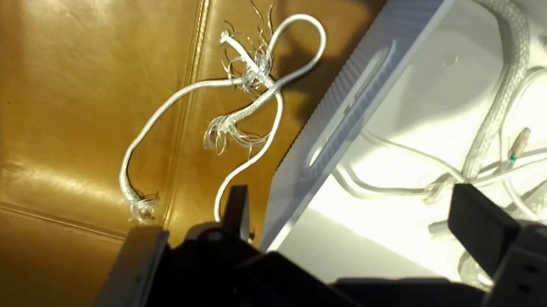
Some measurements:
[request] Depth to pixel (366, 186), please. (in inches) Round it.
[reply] 16
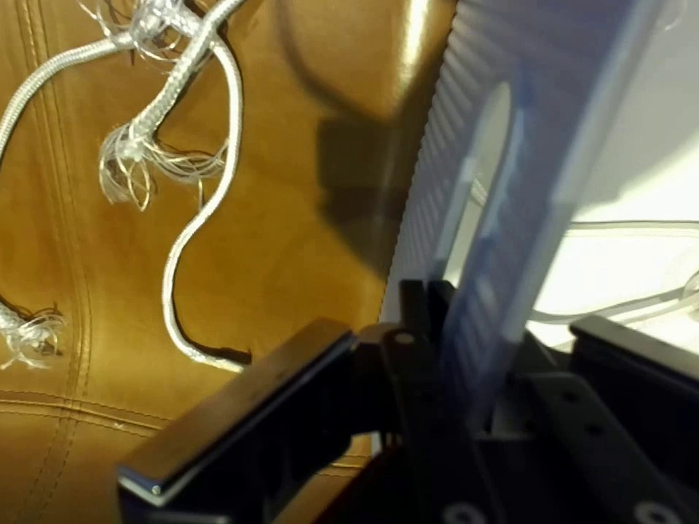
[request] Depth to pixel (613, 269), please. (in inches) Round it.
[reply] 11
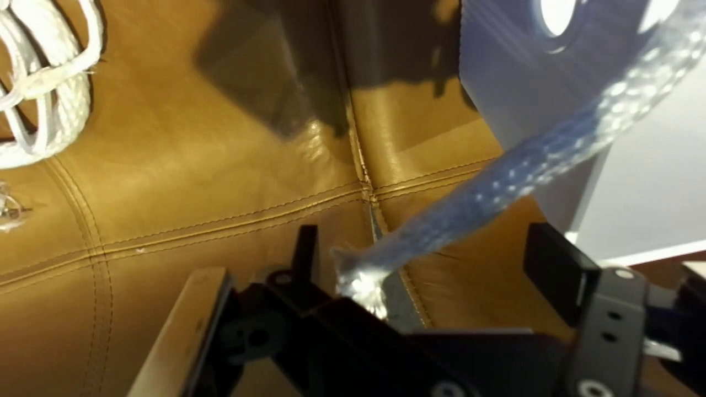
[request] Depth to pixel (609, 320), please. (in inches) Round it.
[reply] 3
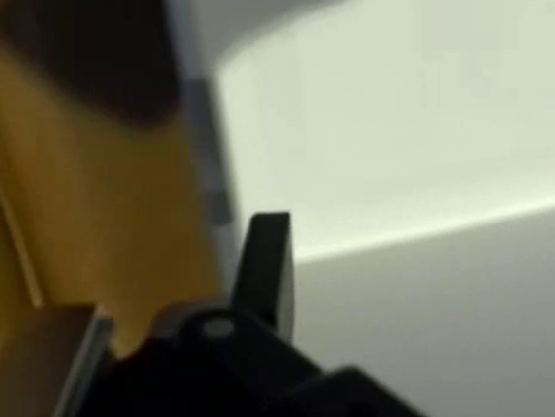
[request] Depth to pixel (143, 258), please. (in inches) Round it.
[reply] 15
